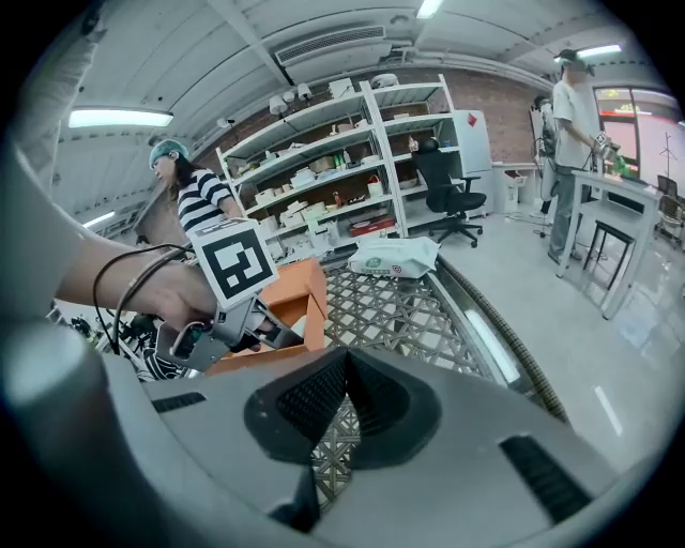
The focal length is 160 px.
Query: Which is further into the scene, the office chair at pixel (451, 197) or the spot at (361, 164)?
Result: The spot at (361, 164) lies farther out.
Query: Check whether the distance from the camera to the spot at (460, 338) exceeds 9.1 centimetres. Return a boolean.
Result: True
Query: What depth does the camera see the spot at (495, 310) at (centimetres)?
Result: The depth is 18.0 centimetres.
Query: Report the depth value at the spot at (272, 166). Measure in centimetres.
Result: About 173.5 centimetres.
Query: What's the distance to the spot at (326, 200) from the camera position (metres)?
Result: Somewhere near 2.425 metres.
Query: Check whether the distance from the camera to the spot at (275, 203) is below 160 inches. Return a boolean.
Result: True
